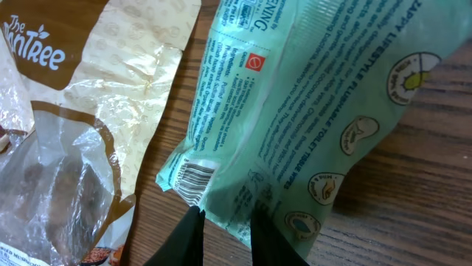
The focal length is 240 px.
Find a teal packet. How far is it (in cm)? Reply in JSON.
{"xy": [318, 65], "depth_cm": 7.0}
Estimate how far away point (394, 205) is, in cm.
9.2
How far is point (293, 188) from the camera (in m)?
0.080
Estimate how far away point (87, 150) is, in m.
0.128
